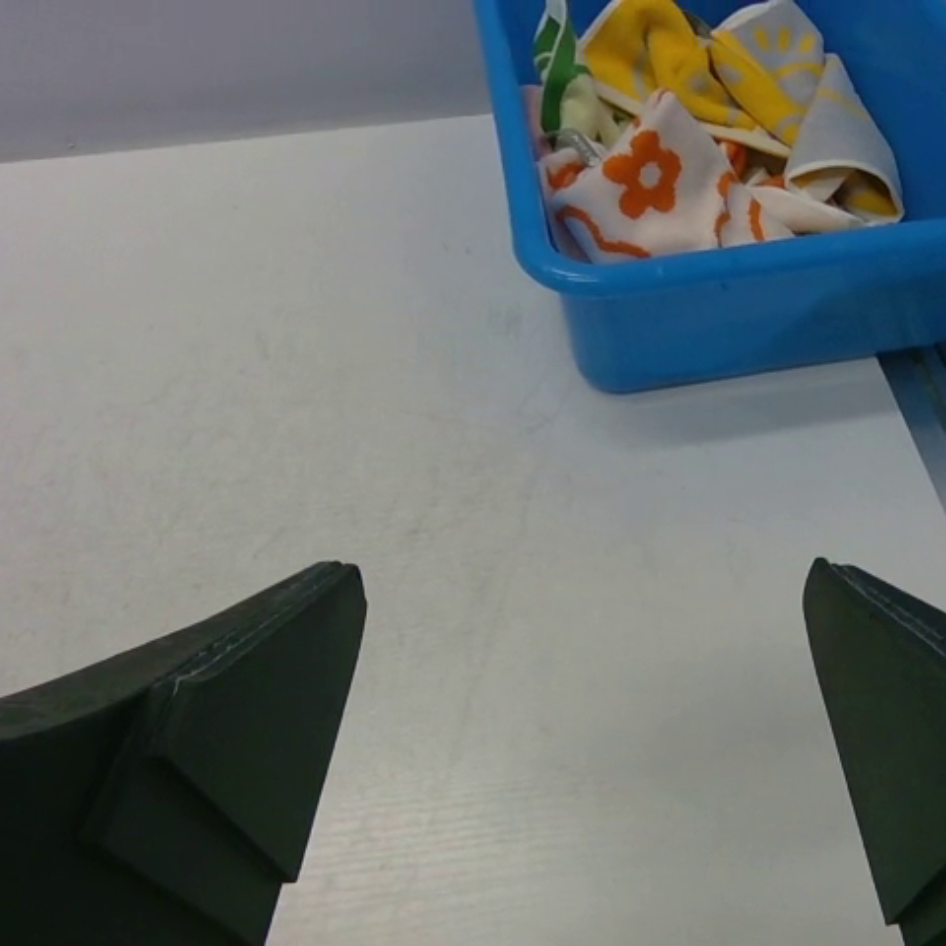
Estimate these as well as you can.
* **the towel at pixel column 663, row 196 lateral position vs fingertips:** Right by 0.051 m
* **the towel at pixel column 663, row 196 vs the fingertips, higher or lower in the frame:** Higher
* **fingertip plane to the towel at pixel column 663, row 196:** 0.341 m
